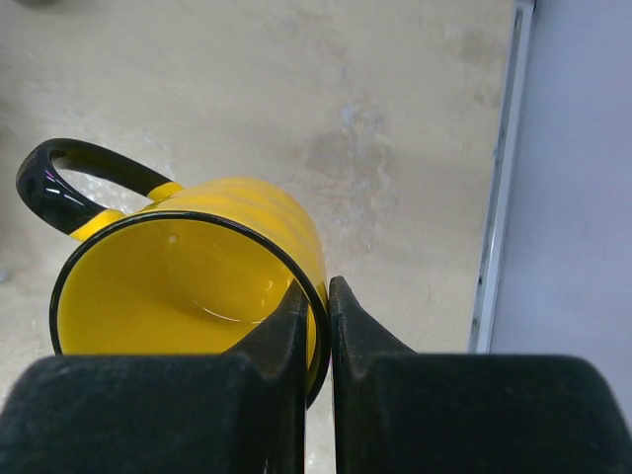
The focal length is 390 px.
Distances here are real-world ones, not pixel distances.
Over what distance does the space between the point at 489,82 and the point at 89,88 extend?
1.298ft

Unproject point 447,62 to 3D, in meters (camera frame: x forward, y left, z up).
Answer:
(0.401, -0.130, 0.187)

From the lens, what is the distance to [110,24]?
365 millimetres

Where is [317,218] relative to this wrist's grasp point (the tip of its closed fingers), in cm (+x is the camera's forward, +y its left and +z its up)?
(21.6, 0.4, 3.8)

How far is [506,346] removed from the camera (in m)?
0.358

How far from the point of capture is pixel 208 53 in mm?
373

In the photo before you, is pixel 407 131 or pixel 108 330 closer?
pixel 108 330

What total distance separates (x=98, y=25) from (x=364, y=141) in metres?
0.277

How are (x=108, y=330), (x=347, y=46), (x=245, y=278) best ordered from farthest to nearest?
(x=347, y=46) > (x=245, y=278) > (x=108, y=330)

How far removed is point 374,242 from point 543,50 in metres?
0.293

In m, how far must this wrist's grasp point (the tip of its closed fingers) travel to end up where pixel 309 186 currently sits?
0.230

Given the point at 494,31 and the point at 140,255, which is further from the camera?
the point at 494,31

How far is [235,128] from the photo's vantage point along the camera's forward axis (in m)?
0.367

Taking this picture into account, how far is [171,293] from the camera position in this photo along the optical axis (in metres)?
0.165

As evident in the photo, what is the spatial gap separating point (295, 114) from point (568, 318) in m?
0.296

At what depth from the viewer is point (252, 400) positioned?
0.124 ft

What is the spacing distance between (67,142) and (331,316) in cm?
10.3

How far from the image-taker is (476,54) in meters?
0.406

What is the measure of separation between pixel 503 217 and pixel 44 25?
47.8 centimetres

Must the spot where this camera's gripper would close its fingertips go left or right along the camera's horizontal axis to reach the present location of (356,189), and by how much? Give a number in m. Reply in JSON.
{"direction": "right", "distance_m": 0.034}

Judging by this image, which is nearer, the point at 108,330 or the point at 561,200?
the point at 108,330

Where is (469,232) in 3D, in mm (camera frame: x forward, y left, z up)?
(382, -145, 9)

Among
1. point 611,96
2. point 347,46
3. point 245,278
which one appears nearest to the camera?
point 245,278

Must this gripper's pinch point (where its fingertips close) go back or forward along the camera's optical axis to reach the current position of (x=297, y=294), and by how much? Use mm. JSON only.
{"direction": "back", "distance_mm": 28}

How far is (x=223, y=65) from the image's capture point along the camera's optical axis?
37.3 cm

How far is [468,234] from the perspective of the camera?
0.381 metres

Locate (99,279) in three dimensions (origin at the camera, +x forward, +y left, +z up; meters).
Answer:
(0.128, 0.074, -0.013)
